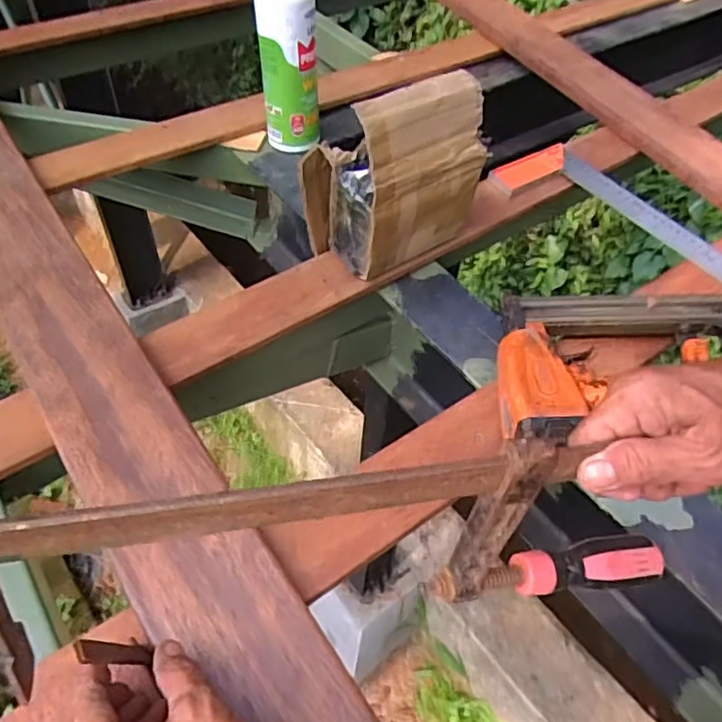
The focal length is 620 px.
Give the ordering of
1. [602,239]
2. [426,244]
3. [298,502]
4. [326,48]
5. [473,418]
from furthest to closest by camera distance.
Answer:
[602,239]
[326,48]
[426,244]
[473,418]
[298,502]

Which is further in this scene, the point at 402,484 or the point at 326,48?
the point at 326,48

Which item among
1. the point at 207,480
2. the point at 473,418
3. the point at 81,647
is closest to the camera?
the point at 81,647

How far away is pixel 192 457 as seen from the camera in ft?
1.47

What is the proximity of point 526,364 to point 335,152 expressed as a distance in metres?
0.25

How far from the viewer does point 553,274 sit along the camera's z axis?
8.613 feet

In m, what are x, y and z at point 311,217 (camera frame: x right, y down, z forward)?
(-0.047, -0.138, 0.591)

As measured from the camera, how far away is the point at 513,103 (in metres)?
1.00

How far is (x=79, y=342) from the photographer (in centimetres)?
51.1

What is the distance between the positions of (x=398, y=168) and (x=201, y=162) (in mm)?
383

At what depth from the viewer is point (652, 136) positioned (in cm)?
77.1

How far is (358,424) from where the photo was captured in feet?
9.48

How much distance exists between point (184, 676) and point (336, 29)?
0.97 metres

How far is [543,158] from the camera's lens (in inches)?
29.09

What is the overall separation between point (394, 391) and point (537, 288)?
2.25m

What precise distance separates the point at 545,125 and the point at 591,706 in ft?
7.18

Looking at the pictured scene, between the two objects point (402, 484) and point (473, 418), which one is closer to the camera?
point (402, 484)

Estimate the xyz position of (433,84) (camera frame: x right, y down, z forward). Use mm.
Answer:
(63, -236, 521)

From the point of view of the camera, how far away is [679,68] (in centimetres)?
124.3

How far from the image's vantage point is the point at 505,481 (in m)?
0.29

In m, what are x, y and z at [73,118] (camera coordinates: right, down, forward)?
(-0.363, -0.308, 0.779)

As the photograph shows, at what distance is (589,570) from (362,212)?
0.34m

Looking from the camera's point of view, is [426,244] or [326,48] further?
[326,48]
